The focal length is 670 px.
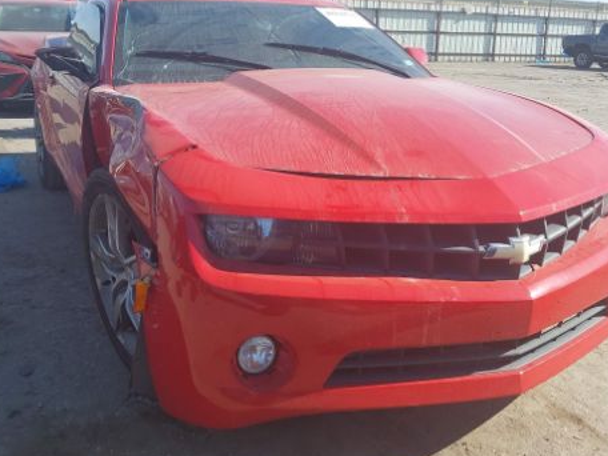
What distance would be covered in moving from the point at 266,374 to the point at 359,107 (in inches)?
42.6

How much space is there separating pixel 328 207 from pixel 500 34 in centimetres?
2945

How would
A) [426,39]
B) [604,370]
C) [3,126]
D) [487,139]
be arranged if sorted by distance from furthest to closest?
[426,39] → [3,126] → [604,370] → [487,139]

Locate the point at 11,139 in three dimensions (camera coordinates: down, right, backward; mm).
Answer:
(-1002, -3294, -7651)

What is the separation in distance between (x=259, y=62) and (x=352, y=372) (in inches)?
72.2

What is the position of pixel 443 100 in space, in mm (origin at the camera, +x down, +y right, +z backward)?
(-517, 566, -2702)

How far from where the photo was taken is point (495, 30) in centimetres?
2858

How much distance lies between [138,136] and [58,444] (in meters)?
1.04

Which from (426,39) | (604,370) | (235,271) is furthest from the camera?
(426,39)

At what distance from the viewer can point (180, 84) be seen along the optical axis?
299 centimetres

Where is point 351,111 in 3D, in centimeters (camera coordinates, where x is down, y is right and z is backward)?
(-42, 17, -242)

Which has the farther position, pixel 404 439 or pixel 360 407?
pixel 404 439

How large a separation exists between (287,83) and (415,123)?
0.71 meters

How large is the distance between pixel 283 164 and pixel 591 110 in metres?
11.1

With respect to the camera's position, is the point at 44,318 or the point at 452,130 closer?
the point at 452,130

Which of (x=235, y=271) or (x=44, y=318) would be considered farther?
(x=44, y=318)

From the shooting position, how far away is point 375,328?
1.81 m

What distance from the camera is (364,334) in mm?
1810

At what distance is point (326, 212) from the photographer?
1812 mm

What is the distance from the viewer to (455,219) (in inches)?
73.1

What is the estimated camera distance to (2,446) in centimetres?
225

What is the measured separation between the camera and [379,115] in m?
2.41

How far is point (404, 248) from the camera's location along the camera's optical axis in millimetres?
1858
